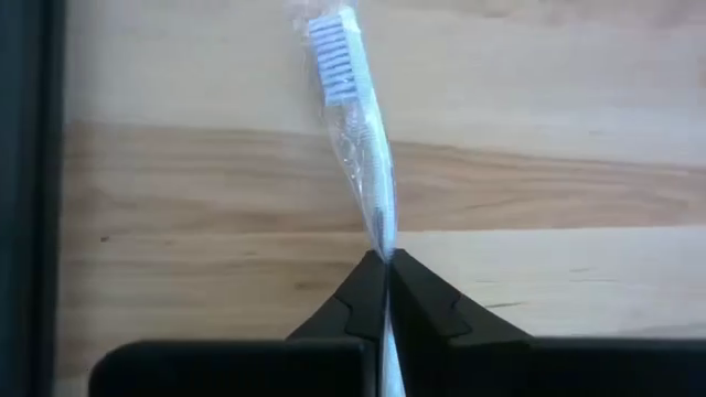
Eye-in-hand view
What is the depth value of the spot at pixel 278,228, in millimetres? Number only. 127
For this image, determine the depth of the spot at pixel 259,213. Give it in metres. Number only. 0.126
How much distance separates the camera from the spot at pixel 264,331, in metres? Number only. 0.123
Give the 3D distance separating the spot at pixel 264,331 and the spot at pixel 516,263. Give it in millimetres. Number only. 103
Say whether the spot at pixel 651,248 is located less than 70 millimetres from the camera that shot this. nope
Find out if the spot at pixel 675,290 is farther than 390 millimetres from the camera nope
